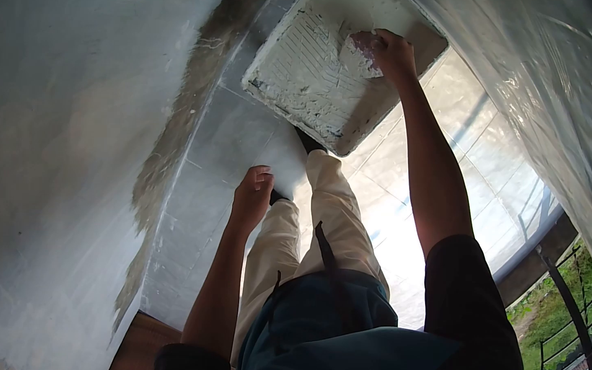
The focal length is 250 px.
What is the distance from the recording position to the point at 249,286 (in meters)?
0.663

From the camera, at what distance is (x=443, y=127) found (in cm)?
96.9

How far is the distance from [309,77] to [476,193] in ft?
3.840

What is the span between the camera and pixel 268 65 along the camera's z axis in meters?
0.466

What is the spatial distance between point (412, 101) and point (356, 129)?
198mm

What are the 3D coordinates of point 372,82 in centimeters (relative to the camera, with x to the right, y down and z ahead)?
(15.9, -21.0, 47.0)

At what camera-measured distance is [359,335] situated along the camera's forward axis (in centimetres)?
23.3

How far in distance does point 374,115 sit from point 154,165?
67.4 centimetres

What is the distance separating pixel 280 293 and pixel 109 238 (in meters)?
0.536

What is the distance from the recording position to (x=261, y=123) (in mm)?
1022

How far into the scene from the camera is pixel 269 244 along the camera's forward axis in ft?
2.635

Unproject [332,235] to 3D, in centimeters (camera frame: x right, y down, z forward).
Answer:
(8.4, 11.3, 55.6)

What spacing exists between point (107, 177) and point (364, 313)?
0.552 meters

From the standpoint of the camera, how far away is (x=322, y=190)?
0.738 metres

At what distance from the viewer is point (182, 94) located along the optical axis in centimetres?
62.2

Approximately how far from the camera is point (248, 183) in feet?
1.412

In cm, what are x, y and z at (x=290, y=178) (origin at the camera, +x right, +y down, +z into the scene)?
(-2.5, -3.0, 113.5)

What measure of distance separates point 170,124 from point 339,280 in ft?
2.058
